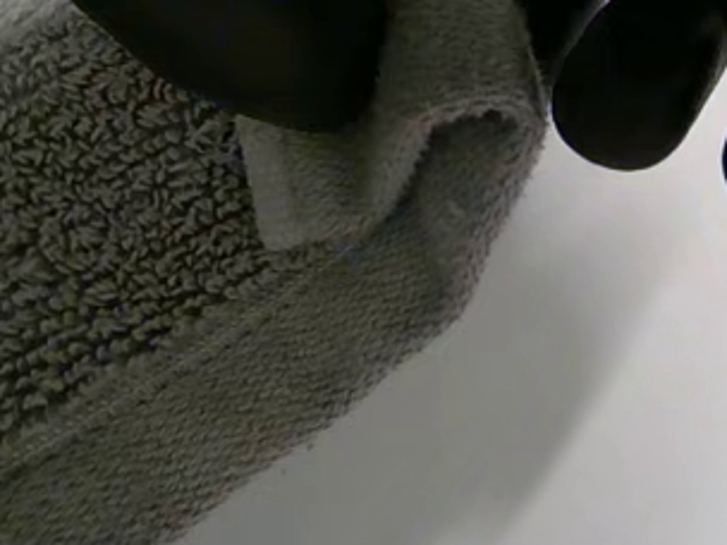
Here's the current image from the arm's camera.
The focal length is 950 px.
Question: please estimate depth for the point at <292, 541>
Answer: The camera is 146 mm from the point at <292, 541>.

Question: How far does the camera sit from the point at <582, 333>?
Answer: Looks like 198 mm.

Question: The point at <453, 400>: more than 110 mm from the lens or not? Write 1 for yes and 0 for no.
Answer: 1

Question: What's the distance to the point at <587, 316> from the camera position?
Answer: That's 201 mm.

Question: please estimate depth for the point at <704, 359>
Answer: That's 214 mm.

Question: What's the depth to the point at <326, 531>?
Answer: It's 150 mm away.

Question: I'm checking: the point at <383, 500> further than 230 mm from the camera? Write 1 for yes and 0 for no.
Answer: 0

